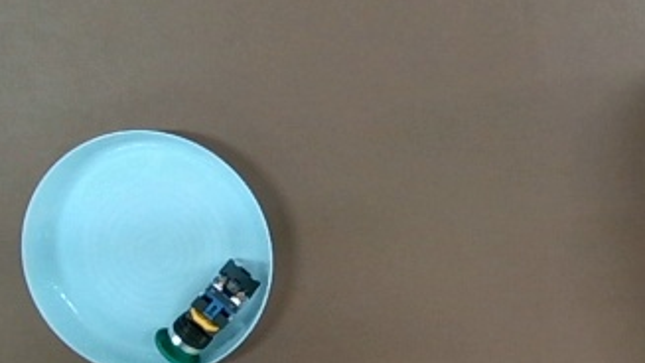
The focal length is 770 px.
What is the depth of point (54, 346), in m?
0.59
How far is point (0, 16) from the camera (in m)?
0.55
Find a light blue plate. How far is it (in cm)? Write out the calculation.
Location: (139, 216)
Edges: (22, 254), (271, 254)
Size in the image = 271 - 22 = 249 px
Real size ≈ 18.5 cm
Depth = focal length * real size / size in the image = 770 * 18.5 / 249 = 57.2 cm
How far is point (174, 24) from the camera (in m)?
0.55
